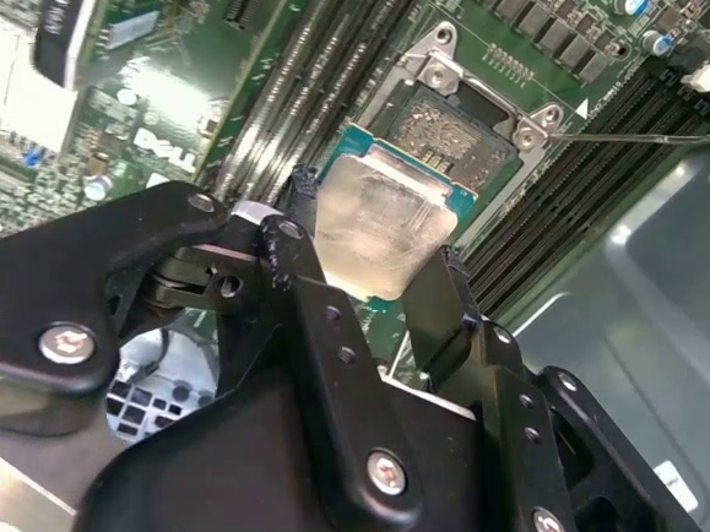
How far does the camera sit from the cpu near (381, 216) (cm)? 14.4 cm
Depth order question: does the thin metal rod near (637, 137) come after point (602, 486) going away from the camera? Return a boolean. True
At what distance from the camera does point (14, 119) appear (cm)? 18.4 cm
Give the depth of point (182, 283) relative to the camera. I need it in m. 0.101 m
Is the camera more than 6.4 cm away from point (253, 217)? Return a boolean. True
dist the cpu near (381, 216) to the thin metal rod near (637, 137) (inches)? 5.1 in
